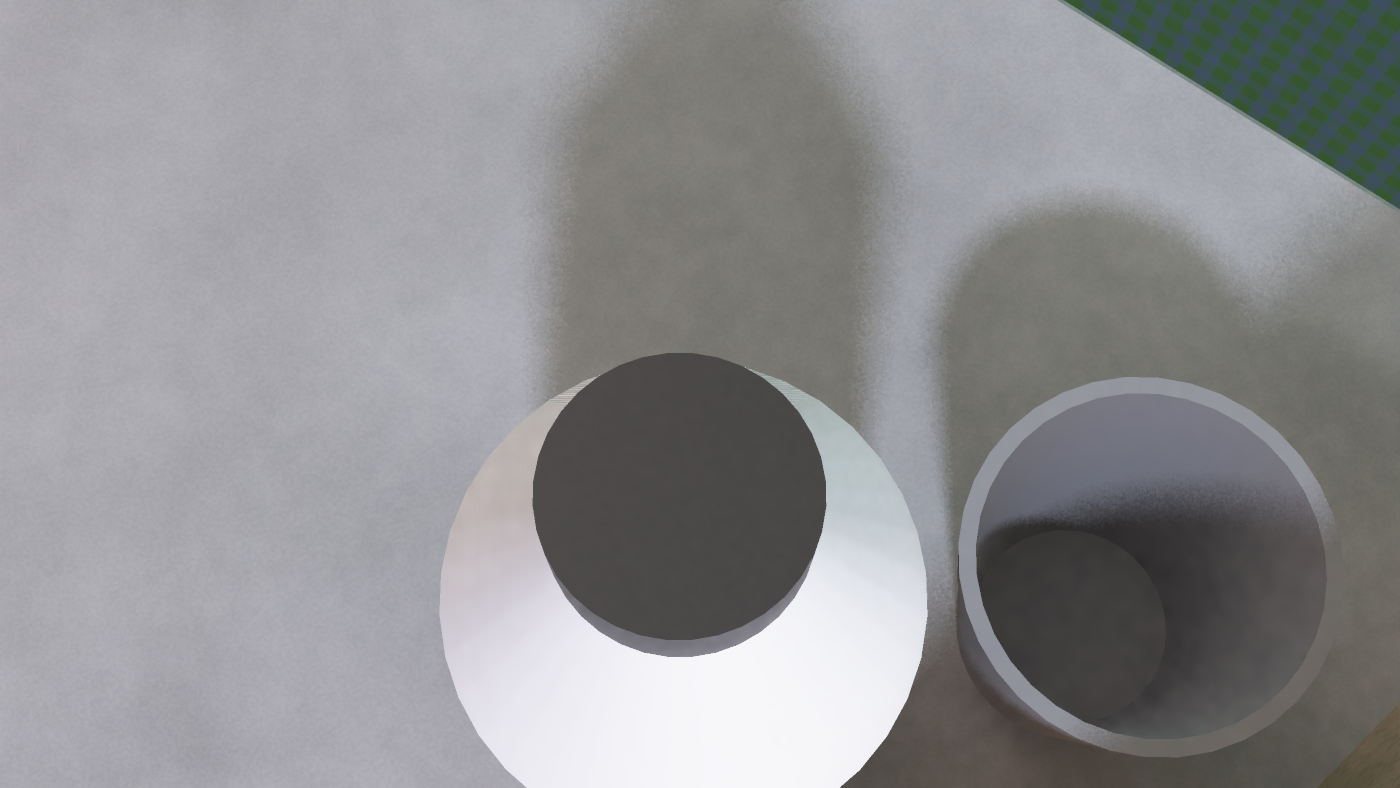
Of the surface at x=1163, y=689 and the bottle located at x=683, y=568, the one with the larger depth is the surface at x=1163, y=689.
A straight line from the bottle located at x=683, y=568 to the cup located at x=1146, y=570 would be 227 millimeters long.
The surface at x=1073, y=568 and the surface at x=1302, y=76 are 368 millimeters apart.
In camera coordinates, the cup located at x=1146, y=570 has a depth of 394 millimeters.
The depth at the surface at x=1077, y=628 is 391 millimeters.
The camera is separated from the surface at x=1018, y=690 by 315 millimeters.
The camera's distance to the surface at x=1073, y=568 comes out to 394 millimeters.
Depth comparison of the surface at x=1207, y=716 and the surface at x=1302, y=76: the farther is the surface at x=1302, y=76.
